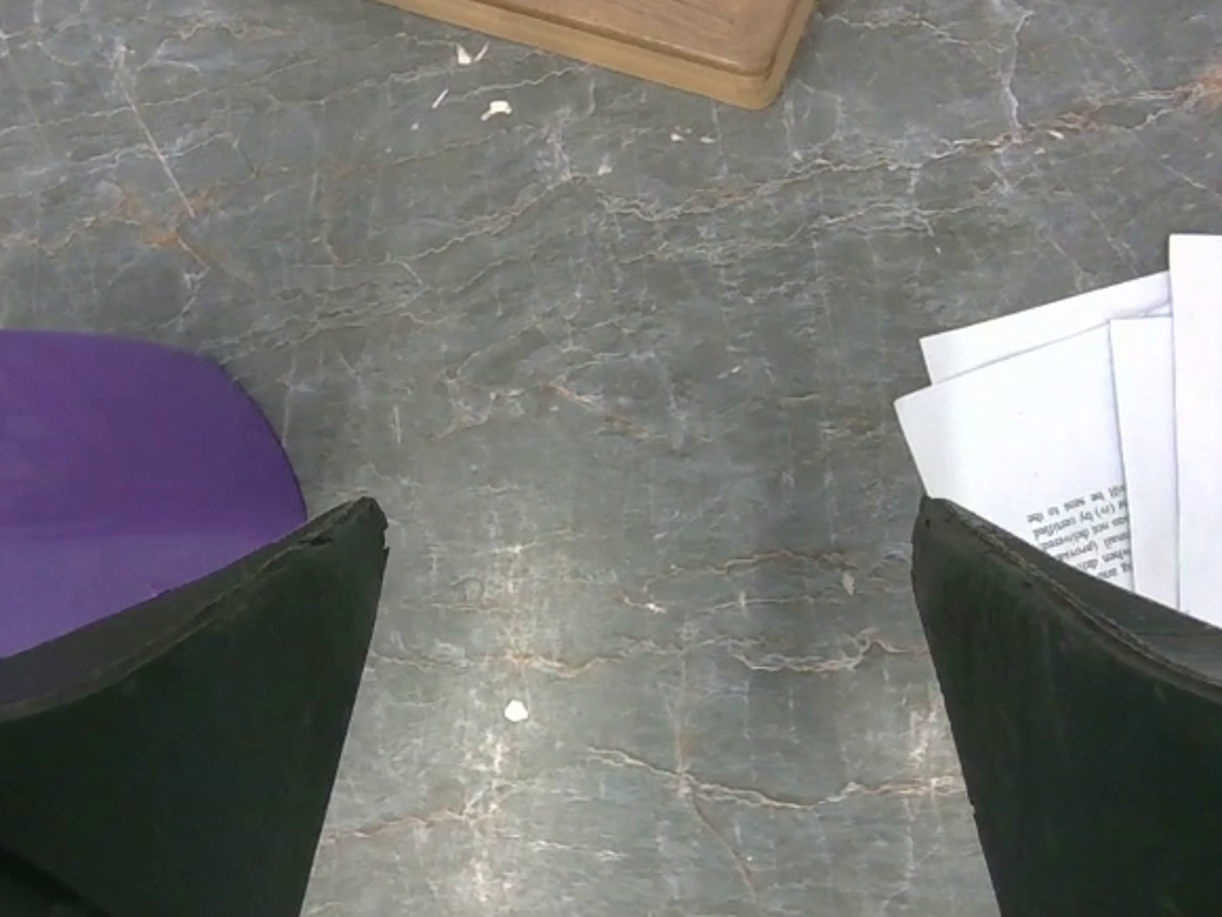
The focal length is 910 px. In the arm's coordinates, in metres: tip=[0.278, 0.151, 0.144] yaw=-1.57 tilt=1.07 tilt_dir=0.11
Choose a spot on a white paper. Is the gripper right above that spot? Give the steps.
White paper: at (1012, 434)
Spot straight below the gripper: (733, 548)
Error right in the image ≈ 0.083 m
Error up in the image ≈ 0.033 m
Image right, in the arm's axes = (cos(yaw), sin(yaw)) = (cos(-1.57), sin(-1.57)) = (0.001, -1.000)
Image up, in the arm's axes = (-sin(yaw), cos(yaw)) = (1.000, 0.001)
Move = error right * image right + error up * image up = 0.083 * (0.001, -1.000) + 0.033 * (1.000, 0.001) = (0.033, -0.083) m
Goal = tip + move = (0.278, 0.151) + (0.033, -0.083) = (0.311, 0.068) m
Distance to move = sqrt(0.033^2 + (-0.083)^2) = 0.089 m
Lined up (within 0.02 m)? 0.089 >= 0.02, so no
